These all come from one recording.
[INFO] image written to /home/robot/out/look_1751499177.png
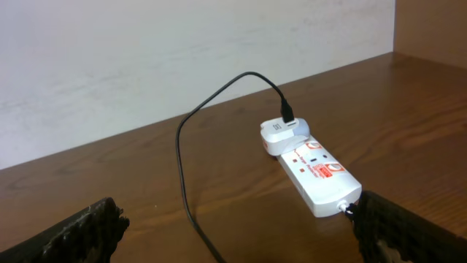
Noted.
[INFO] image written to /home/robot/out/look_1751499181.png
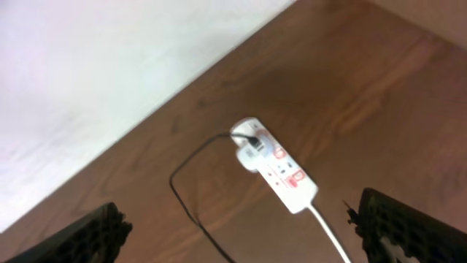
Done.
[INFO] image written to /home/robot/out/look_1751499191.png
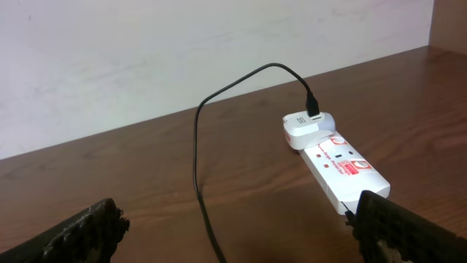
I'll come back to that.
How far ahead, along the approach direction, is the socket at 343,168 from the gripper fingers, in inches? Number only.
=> 7.0
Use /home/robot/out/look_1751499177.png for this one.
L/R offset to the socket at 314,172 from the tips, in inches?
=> right by 4.1
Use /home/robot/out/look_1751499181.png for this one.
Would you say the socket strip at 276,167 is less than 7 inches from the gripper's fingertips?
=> Nope.
